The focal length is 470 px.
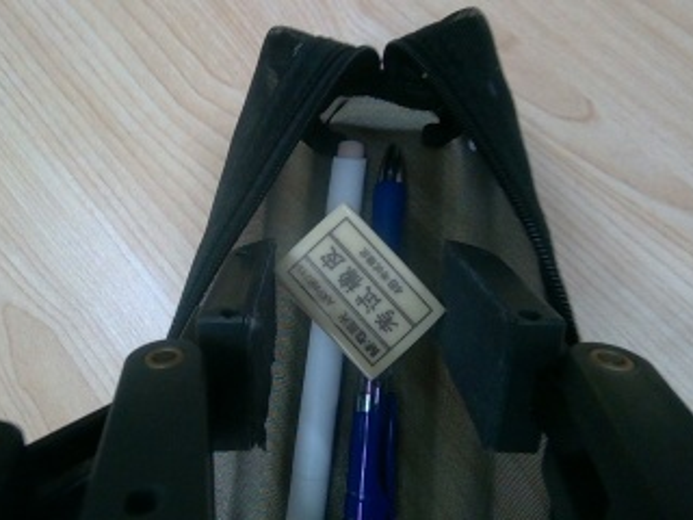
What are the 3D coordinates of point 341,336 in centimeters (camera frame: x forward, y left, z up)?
(11.2, 0.1, -1.8)

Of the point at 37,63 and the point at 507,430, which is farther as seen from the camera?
the point at 37,63

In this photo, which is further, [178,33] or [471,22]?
[178,33]

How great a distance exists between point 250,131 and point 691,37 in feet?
0.586

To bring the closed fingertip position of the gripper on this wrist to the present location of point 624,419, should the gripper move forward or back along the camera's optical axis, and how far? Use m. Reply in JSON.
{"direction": "back", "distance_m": 0.053}

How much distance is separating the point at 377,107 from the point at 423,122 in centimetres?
1.8

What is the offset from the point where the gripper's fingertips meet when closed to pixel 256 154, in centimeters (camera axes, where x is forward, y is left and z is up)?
(0.1, 2.2, 3.2)

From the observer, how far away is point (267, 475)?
16.5 cm

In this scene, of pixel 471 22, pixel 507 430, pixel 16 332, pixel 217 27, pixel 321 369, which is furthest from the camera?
pixel 217 27

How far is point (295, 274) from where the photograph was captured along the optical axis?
0.363 feet

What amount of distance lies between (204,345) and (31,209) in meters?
0.165

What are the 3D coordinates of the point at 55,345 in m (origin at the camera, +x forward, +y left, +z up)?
(0.177, 0.115, -0.034)

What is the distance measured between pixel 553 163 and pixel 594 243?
33 mm

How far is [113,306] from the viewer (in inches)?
7.05

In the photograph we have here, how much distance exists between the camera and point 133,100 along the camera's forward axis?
196 millimetres

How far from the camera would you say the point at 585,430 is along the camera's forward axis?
64 mm

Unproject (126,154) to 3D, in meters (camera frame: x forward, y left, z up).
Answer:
(0.191, 0.093, 0.044)

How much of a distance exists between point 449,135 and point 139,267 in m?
0.130

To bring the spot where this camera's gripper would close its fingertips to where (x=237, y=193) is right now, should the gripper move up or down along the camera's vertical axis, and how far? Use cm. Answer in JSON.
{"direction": "up", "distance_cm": 2.2}

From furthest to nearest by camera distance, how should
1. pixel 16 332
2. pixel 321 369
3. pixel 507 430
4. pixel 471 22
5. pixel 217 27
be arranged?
pixel 217 27 > pixel 16 332 > pixel 321 369 > pixel 471 22 > pixel 507 430

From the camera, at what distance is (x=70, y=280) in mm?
182

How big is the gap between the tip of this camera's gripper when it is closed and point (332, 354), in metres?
0.052

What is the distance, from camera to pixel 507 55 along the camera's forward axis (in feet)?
0.628

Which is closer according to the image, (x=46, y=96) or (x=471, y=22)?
(x=471, y=22)

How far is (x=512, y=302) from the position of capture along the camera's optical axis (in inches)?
3.13

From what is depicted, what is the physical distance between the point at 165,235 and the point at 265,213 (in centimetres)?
4.1

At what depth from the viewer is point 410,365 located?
0.170 metres
